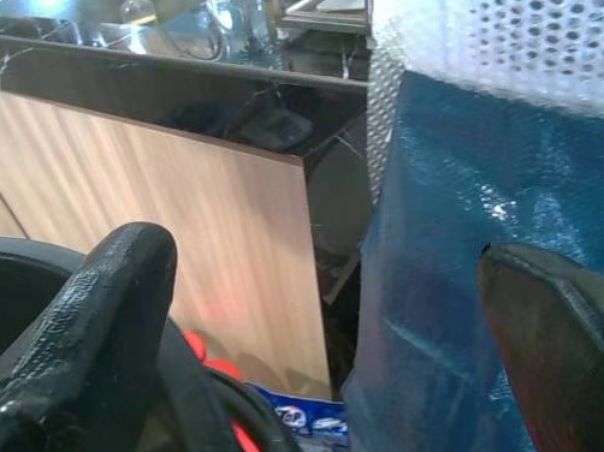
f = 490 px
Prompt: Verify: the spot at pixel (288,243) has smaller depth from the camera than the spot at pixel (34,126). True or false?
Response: True.

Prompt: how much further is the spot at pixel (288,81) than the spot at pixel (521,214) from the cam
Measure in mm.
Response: About 186 millimeters.

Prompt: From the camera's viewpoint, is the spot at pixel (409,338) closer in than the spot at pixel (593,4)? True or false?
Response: False.

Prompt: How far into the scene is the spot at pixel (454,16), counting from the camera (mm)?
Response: About 220 millimeters.

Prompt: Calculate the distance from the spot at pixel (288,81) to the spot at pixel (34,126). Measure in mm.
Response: About 571 millimeters.

